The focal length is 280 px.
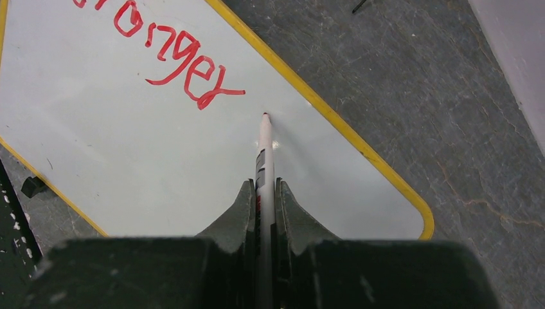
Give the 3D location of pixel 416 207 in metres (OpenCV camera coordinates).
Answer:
(0.097, 0.035, 0.184)

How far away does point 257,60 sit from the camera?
178 millimetres

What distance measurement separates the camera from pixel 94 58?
0.216m

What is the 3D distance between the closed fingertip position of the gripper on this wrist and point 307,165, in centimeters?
5.4

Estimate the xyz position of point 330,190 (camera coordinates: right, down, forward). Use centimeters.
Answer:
(4.2, 2.5, 19.7)

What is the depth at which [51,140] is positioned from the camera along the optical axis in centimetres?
27.0

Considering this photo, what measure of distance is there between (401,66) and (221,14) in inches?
13.25

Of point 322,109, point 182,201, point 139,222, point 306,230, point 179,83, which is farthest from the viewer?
point 139,222

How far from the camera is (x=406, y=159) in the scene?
0.405 m

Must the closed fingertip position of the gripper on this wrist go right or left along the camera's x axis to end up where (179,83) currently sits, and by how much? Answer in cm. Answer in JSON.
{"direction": "left", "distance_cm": 6.5}

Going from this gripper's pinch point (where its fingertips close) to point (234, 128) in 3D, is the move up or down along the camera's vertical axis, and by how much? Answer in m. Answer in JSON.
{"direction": "up", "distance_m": 0.036}

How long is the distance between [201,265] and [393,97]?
0.435 meters

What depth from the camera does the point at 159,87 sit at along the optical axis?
8.20 inches

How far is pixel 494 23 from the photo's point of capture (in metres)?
0.451

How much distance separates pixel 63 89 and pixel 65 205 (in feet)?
0.516

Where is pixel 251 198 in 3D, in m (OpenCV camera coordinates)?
(-0.008, 0.017, 0.110)

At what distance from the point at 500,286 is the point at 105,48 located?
0.580 meters

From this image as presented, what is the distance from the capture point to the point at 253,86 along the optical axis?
0.609 ft

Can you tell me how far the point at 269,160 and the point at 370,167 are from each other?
0.248 feet

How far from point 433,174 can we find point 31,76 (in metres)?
0.492

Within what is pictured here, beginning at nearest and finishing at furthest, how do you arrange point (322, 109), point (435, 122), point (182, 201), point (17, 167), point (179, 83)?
1. point (322, 109)
2. point (179, 83)
3. point (182, 201)
4. point (17, 167)
5. point (435, 122)

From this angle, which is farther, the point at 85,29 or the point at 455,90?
the point at 455,90

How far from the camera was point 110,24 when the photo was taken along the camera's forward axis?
0.654ft

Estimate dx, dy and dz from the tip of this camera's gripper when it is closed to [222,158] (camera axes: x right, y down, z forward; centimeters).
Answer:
(-3.6, -1.5, 6.6)

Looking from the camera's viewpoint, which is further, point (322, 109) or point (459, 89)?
point (459, 89)

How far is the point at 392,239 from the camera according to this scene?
7.73 inches

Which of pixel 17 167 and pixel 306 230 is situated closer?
pixel 306 230
